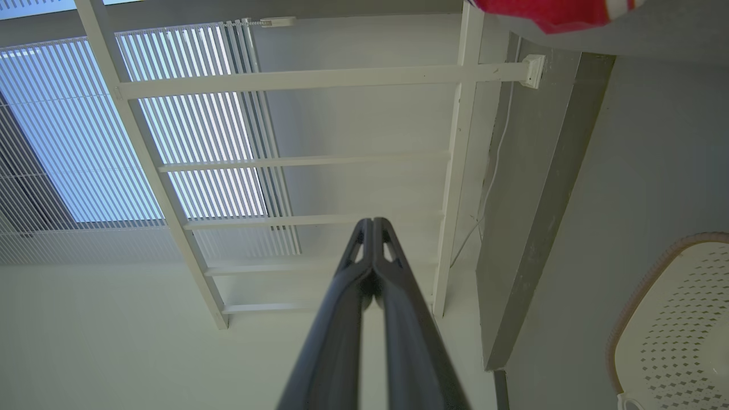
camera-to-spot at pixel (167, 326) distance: 111.4 centimetres.
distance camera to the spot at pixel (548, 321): 73.3 centimetres.
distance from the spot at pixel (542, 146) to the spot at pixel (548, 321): 46.5 centimetres.
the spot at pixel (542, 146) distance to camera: 64.3 centimetres.
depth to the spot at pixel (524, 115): 65.1 centimetres.
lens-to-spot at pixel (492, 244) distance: 85.8 centimetres.
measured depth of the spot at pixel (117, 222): 112.3 centimetres.
